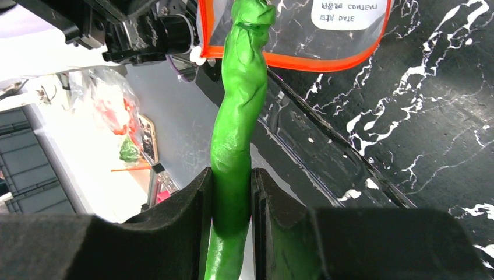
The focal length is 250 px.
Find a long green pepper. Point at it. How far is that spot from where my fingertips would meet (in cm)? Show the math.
Where the fingertips would meet: pixel (233, 171), depth: about 14.9 cm
Long green pepper: pixel (244, 69), depth: about 12.2 cm
Forward = object depth - fingertip depth = 12.2 - 14.9 = -2.7 cm
Right of the fingertips: about 0.7 cm
Down from the fingertips: about -5.2 cm
Distance = sqrt(forward^2 + right^2 + down^2) = sqrt((-2.7)^2 + 0.7^2 + (-5.2)^2) = 5.9 cm
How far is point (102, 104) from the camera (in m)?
0.867
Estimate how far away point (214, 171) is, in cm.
13.1
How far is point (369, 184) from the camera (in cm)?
30.9
